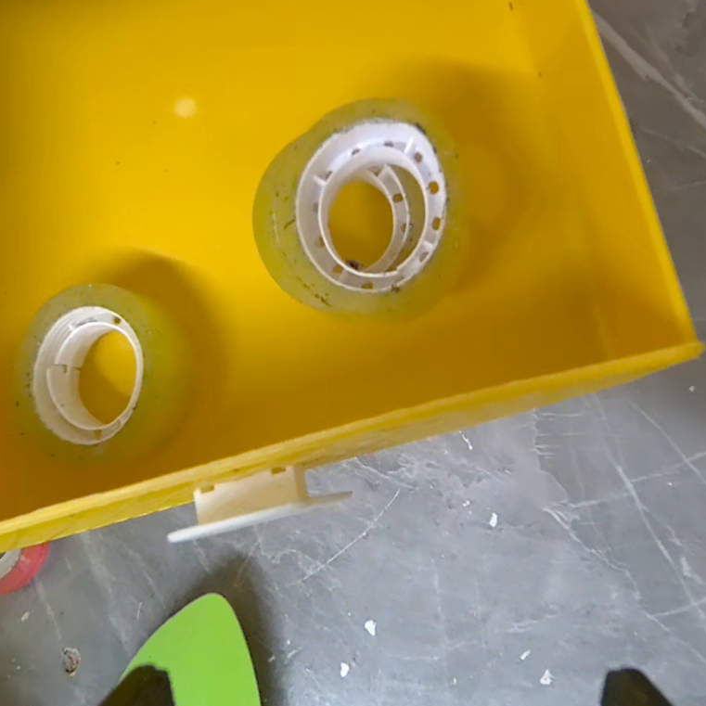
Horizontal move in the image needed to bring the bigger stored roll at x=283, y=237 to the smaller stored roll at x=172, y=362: left.
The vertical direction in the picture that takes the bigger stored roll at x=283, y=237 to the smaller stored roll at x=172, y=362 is down.
